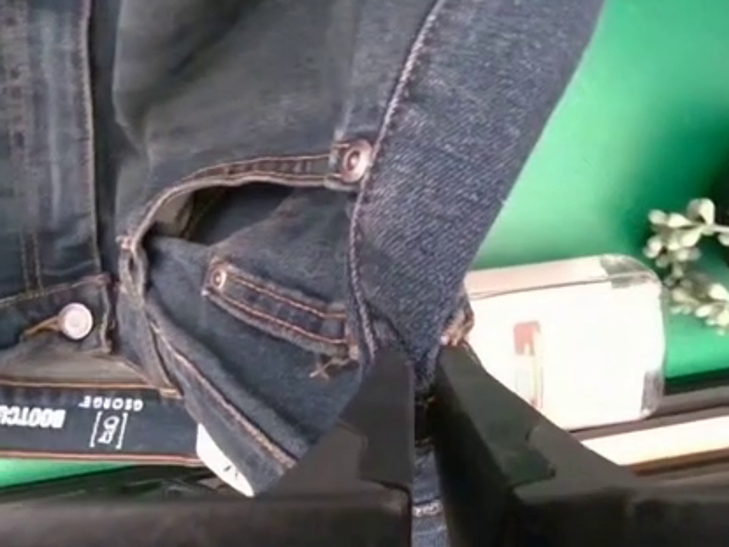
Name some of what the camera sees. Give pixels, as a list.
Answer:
- denim (238,203)

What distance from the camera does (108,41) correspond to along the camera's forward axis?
22.3 cm

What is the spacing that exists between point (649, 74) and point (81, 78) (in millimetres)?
285

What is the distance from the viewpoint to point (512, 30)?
3.93 inches

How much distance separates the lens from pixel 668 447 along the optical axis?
0.36 meters

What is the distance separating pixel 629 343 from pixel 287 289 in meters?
0.22

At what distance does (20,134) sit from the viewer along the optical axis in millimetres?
229

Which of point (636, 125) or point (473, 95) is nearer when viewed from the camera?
point (473, 95)

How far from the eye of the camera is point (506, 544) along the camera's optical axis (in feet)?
0.20

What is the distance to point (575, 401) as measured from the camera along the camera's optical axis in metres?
0.30

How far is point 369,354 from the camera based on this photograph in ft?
0.36

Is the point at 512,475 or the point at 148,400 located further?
the point at 148,400

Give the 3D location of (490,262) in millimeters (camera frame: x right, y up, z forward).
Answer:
(73, 6, 332)

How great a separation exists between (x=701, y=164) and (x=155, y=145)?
11.61 inches

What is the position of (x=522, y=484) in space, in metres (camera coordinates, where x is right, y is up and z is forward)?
(0.017, -0.022, 0.059)

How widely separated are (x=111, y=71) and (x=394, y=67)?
168 millimetres

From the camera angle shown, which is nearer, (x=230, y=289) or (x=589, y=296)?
(x=230, y=289)

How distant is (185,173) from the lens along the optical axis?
0.678ft
